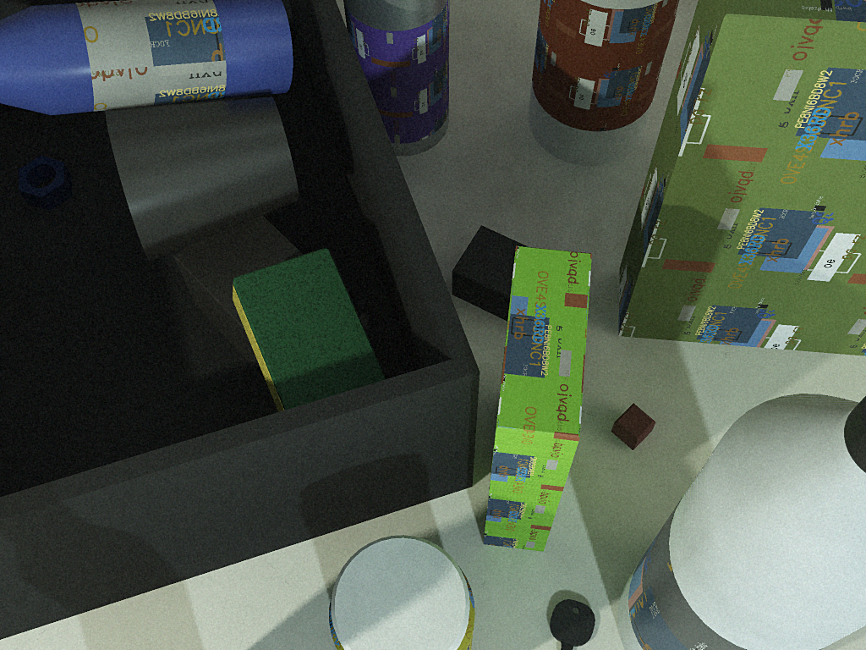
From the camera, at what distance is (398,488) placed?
0.583m

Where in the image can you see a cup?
[200,168]

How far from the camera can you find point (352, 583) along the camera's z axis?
1.572 feet

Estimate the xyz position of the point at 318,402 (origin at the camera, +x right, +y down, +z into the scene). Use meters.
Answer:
(-0.053, 0.036, 0.468)

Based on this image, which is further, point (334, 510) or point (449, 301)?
point (334, 510)

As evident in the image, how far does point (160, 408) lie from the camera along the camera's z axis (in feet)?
2.130

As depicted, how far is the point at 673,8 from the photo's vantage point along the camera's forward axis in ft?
2.039

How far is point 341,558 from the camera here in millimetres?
606

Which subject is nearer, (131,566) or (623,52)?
(131,566)

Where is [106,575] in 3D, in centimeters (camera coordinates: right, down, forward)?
(-17.9, 13.7, 55.1)

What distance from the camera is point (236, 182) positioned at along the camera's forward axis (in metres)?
0.578

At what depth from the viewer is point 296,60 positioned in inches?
30.85

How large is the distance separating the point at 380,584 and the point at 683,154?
0.839 feet

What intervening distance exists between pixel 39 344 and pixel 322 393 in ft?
0.763

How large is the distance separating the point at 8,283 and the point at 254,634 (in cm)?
30.2

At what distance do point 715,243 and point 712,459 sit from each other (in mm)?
205

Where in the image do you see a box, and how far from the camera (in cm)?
(538, 395), 44.6 cm

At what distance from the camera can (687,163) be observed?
1.644 feet

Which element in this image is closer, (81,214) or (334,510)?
(334,510)
